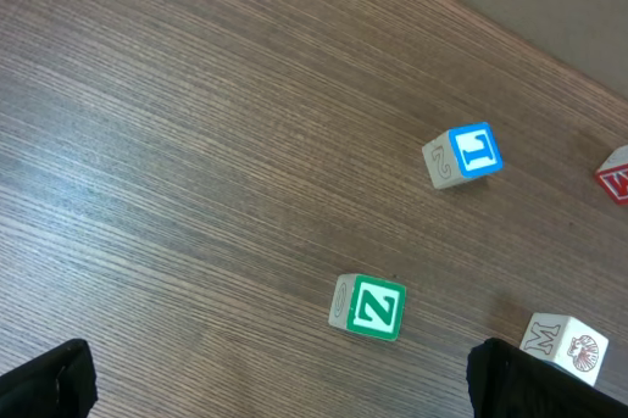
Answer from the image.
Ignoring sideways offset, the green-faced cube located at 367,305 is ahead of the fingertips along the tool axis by 97 mm.
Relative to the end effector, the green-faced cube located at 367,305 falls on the right.
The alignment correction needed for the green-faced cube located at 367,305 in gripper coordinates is 42 mm to the right and 59 mm down.
